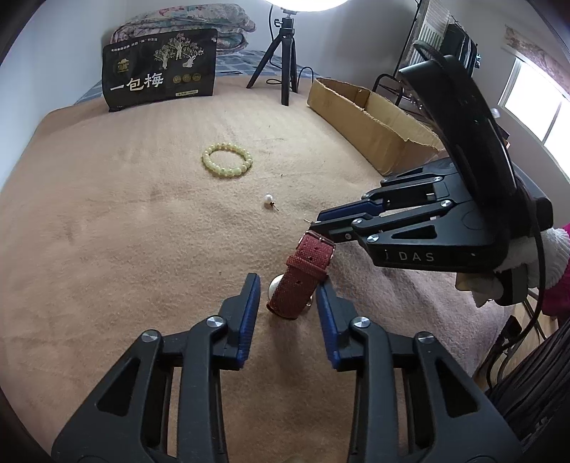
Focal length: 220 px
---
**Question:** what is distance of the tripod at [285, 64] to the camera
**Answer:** 36.3 centimeters

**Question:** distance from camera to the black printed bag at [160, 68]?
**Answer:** 28.5 centimeters

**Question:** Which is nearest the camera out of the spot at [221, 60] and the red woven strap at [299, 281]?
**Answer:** the red woven strap at [299, 281]

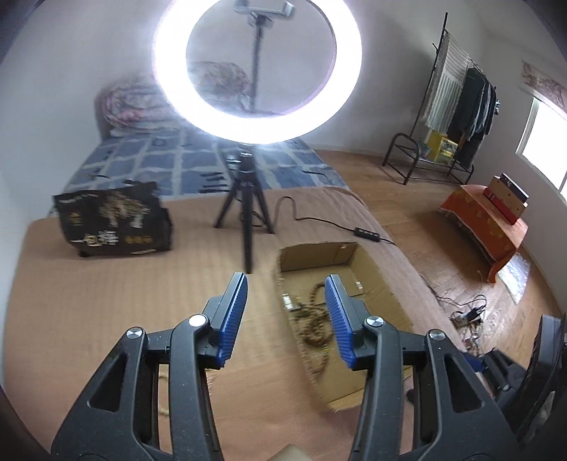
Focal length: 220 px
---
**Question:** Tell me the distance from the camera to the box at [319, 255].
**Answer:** 38.6 centimeters

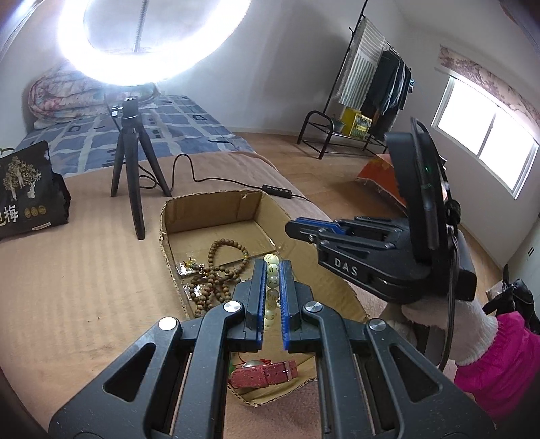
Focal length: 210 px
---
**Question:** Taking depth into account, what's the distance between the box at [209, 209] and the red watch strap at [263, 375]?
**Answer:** 23.7 centimeters

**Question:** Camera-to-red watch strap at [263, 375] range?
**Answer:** 12.8 centimeters

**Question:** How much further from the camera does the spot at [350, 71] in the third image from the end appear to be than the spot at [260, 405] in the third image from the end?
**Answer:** 160.4 centimeters

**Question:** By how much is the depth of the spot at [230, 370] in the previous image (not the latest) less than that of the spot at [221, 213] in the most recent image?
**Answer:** 7.7 centimeters

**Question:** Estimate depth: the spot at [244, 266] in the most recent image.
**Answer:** 27.9 centimeters

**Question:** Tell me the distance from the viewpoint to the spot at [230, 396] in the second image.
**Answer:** 21.3 centimeters

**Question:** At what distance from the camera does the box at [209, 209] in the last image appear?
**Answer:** 30.3 centimeters

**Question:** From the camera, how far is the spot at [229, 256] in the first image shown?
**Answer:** 15.9 centimeters

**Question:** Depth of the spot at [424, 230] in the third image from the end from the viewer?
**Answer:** 10.2 centimeters

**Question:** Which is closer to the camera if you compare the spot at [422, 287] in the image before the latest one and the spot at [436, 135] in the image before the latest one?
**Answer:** the spot at [422, 287] in the image before the latest one

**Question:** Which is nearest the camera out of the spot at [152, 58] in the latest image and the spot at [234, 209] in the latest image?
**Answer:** the spot at [152, 58] in the latest image

